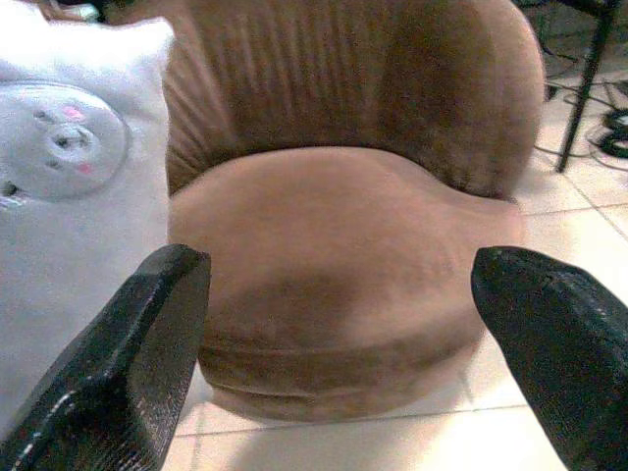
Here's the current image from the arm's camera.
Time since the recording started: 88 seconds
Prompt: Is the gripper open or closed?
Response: The gripper is open, with a wide gap between its two fingers.

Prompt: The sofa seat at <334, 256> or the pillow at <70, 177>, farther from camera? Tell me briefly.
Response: The sofa seat, by depth.

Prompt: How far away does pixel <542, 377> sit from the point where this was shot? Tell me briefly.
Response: About 77mm.

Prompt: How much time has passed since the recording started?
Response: 88 seconds have passed since the recording started.

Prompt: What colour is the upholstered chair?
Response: The chair is brown.

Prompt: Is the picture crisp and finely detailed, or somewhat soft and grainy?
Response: The picture is somewhat soft and grainy.

